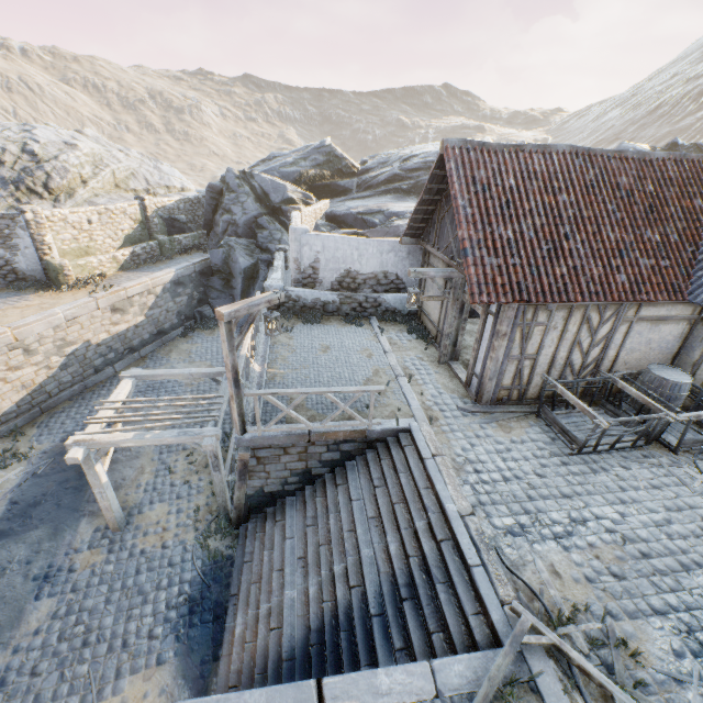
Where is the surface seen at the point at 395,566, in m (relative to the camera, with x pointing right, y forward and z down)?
(0.79, 6.21, 3.79)

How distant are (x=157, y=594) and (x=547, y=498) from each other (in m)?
8.67

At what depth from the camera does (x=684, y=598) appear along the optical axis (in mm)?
5258

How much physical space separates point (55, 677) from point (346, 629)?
576cm

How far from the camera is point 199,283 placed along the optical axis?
20188mm

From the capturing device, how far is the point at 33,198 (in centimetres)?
1945

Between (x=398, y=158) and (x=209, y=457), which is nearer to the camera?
(x=209, y=457)

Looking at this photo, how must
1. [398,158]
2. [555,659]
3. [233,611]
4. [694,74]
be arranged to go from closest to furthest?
[555,659] < [233,611] < [398,158] < [694,74]

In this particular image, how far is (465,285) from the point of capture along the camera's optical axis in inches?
384

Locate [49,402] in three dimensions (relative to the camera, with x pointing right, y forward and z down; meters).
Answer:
(-11.39, 13.28, 1.93)

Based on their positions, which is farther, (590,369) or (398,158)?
(398,158)

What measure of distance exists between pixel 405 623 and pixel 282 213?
20441mm

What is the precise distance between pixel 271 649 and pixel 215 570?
275 cm

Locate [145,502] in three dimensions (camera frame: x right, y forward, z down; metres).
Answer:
(-5.87, 10.02, 4.31)

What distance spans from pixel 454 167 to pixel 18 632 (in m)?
13.9

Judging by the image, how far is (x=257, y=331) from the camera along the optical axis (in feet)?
39.4

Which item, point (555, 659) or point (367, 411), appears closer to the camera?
point (555, 659)

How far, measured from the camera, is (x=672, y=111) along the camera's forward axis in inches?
2931

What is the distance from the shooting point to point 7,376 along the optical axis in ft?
39.0

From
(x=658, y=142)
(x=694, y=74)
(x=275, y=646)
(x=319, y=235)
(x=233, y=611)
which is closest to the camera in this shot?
(x=275, y=646)

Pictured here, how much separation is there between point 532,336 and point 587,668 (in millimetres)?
6001

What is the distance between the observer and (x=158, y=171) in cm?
2764

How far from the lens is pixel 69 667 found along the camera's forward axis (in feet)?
22.3
